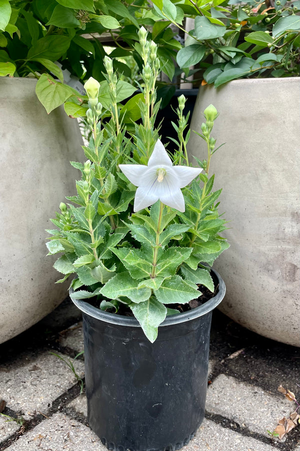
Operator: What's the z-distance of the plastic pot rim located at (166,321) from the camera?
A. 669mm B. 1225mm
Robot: A. 669mm
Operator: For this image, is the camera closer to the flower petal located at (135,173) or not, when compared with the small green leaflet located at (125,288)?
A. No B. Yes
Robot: B. Yes
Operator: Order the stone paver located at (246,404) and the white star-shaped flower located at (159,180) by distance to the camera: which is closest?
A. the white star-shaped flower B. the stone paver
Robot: A. the white star-shaped flower
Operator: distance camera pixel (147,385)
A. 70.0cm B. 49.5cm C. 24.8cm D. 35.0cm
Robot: A. 70.0cm
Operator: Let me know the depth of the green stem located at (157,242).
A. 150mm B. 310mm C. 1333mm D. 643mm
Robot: D. 643mm
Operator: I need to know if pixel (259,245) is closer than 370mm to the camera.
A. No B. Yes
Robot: A. No
